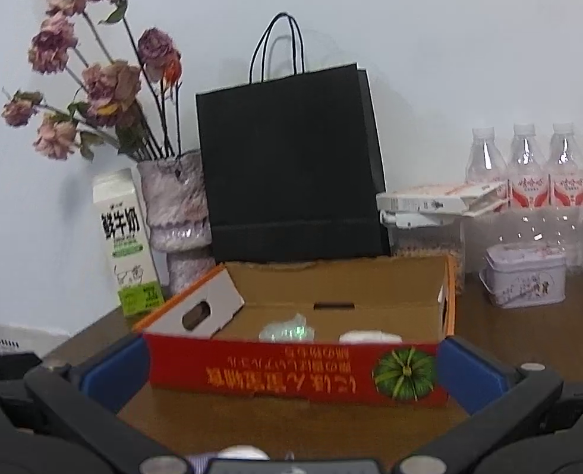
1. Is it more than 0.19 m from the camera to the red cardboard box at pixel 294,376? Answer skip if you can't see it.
Yes
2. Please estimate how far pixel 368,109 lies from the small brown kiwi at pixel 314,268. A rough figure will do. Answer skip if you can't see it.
skip
